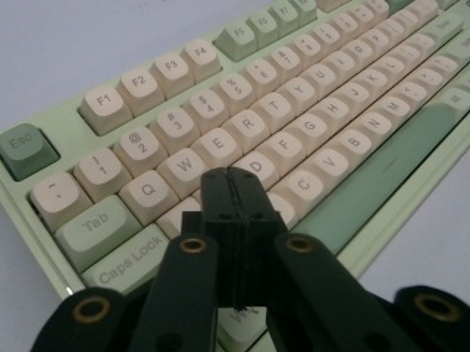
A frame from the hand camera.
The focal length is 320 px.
> Of the green Esc key at (27,150) and the green spacebar at (353,201), how many sit further right in the photo than the green spacebar at (353,201): one or none?
none
> A point one quarter of the way from the green spacebar at (353,201) toward the green Esc key at (27,150) lies on which side of the green spacebar at (353,201), left or right?
left
> To push the keyboard at (335,96) out of the shot without it ever being centred, should the camera turn left or right?
left
